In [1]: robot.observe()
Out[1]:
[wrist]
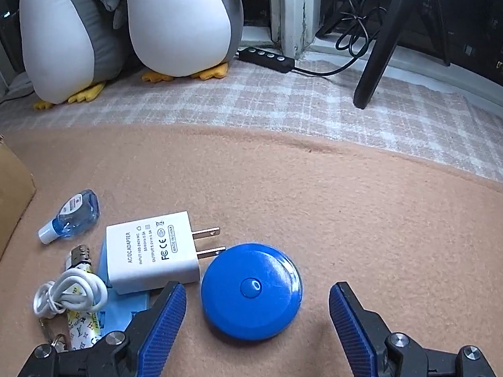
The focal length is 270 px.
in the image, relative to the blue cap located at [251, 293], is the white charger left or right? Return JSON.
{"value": "left"}
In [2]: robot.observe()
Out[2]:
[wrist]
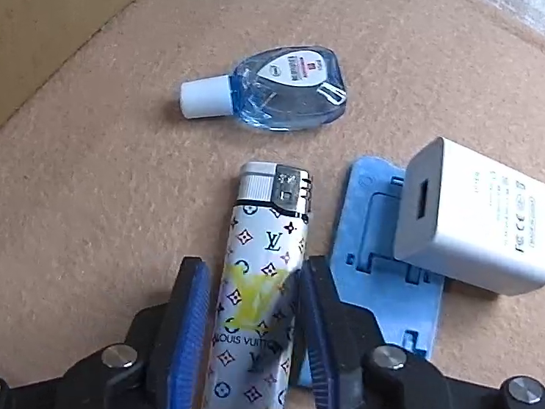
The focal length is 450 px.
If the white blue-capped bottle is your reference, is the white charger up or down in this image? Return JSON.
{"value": "down"}
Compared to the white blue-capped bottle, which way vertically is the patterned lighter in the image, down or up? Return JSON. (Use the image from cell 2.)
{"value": "down"}
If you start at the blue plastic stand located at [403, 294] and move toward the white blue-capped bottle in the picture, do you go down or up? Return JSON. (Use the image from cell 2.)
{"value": "up"}
